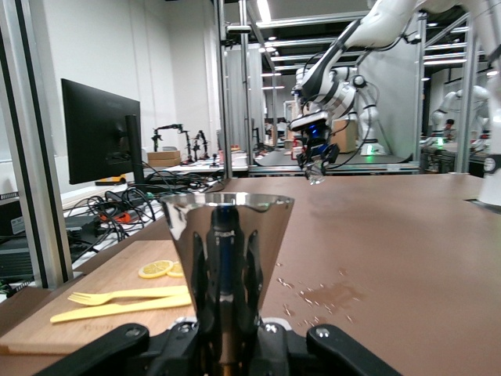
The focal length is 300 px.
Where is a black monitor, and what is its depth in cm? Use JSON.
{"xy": [103, 128], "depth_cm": 110.4}
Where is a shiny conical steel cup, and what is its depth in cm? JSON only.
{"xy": [227, 234], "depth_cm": 8.3}
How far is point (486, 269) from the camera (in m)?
0.489
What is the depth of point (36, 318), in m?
0.384
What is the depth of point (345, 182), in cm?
140.2
